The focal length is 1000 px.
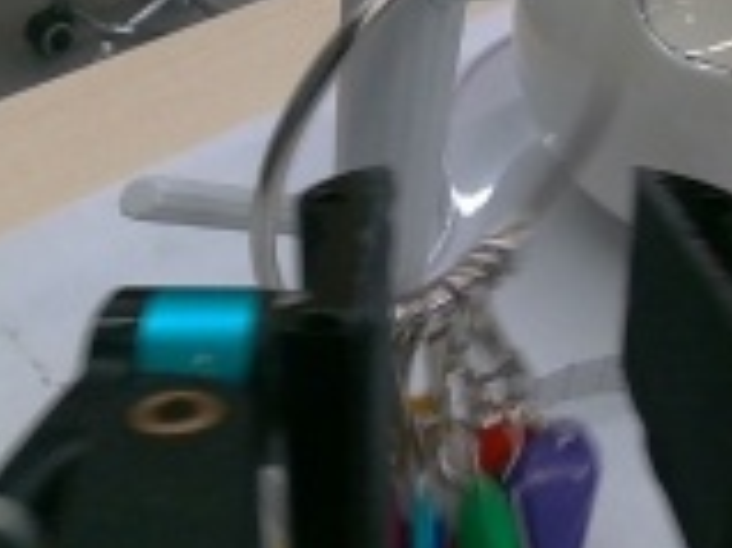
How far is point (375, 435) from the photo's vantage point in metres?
0.084

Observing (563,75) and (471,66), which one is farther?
(471,66)

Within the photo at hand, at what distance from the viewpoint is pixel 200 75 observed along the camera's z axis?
37.0 cm

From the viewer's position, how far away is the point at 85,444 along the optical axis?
0.233 ft

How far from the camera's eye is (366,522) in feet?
0.283

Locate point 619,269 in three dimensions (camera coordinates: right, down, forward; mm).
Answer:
(70, -2, 273)

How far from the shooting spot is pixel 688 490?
0.091 meters

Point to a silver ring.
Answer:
[361, 89]

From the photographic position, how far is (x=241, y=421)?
0.071 m

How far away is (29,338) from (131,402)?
200 millimetres

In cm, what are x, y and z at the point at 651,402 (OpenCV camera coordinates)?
(3.0, 1.3, 10.4)

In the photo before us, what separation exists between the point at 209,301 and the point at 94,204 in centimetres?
21.8

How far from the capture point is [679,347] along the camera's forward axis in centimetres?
9.2

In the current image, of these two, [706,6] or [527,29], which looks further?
[706,6]

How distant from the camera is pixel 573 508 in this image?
0.204m

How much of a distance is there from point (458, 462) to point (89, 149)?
0.205m

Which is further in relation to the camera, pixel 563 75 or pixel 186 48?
pixel 186 48

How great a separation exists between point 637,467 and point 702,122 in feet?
0.286
